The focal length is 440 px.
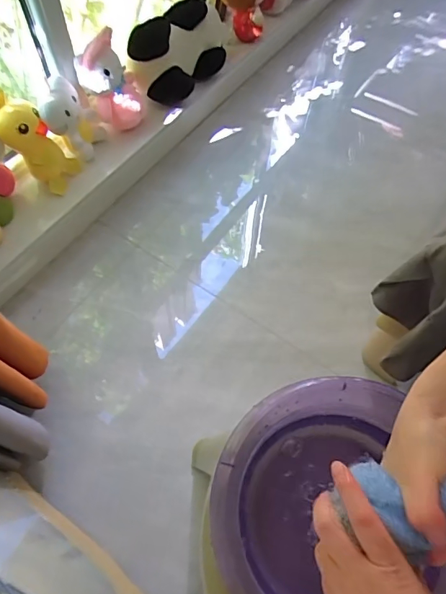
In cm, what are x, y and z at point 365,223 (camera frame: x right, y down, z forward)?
(40.8, -21.1, 128.1)

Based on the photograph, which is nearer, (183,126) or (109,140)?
(109,140)

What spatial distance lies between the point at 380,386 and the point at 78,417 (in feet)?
2.451

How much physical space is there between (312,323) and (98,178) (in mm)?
703

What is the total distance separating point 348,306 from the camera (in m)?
1.157

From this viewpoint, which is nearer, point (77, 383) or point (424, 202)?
point (77, 383)

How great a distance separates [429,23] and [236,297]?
1550 millimetres

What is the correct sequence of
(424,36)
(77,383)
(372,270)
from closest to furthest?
(77,383)
(372,270)
(424,36)

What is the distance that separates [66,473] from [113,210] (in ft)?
2.510

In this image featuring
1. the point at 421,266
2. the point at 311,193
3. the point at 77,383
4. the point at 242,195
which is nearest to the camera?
the point at 421,266

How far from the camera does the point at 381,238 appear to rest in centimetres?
125.0

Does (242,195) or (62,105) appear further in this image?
(242,195)

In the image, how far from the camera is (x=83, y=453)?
955 millimetres

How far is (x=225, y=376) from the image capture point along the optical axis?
1.060m

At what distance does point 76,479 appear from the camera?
923mm

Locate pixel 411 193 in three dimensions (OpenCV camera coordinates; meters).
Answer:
(0.547, -0.299, 1.302)

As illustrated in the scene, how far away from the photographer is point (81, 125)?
1166mm

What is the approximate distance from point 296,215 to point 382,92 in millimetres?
1729

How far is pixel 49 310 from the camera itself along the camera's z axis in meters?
1.137

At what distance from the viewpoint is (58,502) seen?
0.889m

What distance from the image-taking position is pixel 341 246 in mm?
1257

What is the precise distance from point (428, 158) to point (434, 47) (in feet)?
2.114

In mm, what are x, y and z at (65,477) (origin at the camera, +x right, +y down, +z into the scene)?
(-333, 382, 922)
